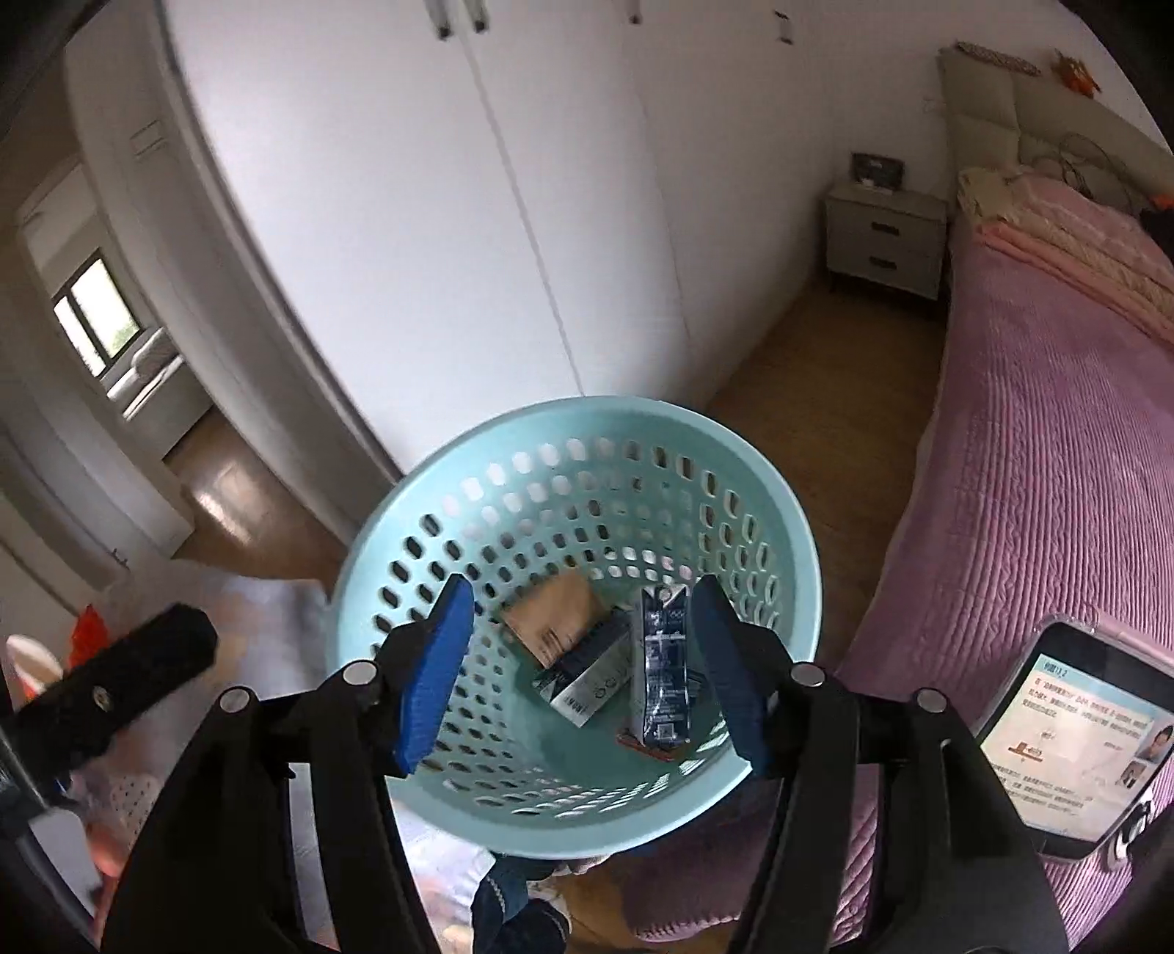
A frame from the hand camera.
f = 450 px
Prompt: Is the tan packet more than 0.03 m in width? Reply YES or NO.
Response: YES

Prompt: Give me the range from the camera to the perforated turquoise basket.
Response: Somewhere near 0.322 m.

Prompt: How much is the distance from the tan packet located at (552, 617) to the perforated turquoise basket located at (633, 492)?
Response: roughly 0.129 m

